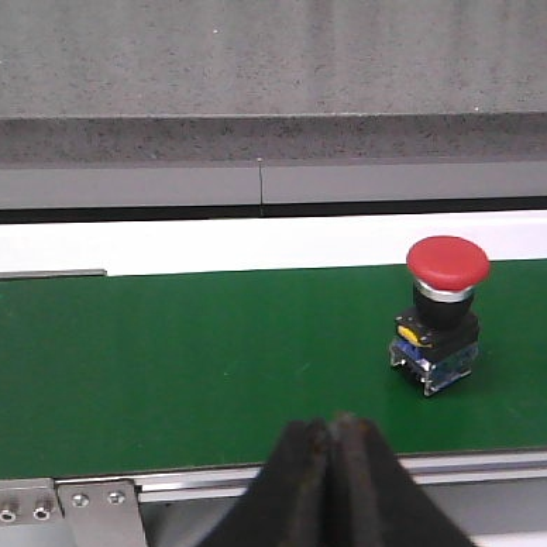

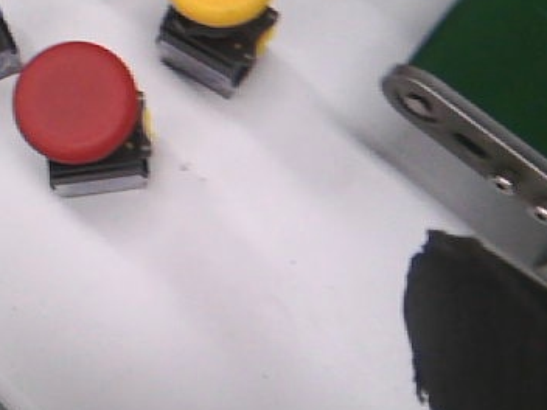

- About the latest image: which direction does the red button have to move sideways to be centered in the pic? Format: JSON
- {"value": "right"}
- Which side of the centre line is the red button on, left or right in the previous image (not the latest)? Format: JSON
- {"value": "right"}
